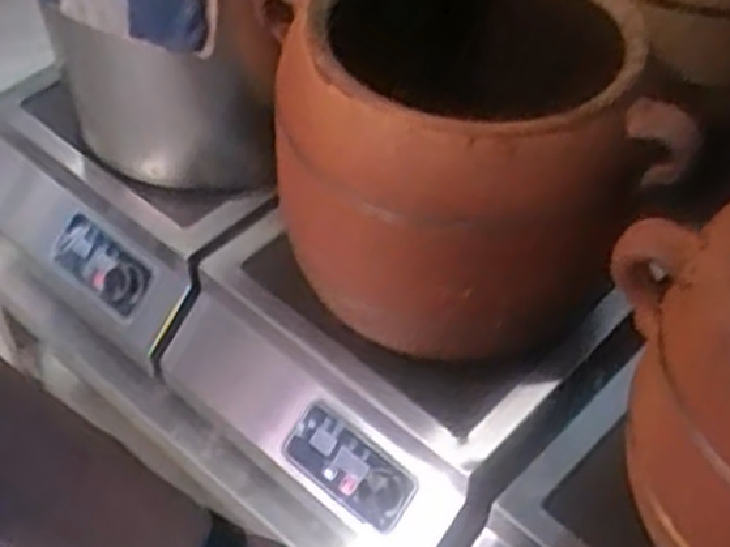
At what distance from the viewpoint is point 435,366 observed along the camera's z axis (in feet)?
3.84

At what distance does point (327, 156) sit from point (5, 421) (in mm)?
484

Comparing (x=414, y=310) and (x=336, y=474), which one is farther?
(x=336, y=474)

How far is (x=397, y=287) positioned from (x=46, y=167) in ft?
2.11

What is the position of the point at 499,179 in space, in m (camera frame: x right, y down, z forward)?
(0.120, -0.084, 0.931)

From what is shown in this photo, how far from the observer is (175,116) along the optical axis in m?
1.25

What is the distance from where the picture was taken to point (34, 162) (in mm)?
1434

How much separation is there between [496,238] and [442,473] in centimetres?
31.5

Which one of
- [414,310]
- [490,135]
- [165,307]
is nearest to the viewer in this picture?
[490,135]

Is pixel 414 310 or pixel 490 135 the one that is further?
pixel 414 310

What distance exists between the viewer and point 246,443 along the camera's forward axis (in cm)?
126.1

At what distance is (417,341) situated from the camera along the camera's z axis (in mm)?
1122

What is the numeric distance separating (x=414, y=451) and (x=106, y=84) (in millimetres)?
587

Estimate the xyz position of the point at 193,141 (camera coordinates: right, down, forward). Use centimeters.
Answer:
(-20.5, -15.8, 125.7)

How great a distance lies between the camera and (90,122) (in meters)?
1.36

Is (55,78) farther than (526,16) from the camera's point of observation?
Yes

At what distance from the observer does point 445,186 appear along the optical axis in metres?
0.94

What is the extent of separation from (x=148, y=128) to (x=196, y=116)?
0.09 metres

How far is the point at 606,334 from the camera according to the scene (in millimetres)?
1135

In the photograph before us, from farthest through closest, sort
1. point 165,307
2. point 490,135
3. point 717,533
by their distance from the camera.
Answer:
point 165,307
point 490,135
point 717,533

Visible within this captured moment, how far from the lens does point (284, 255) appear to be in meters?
1.24

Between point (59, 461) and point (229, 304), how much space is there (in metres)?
0.76

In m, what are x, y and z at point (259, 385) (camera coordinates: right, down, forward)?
(-0.126, 0.133, 1.248)
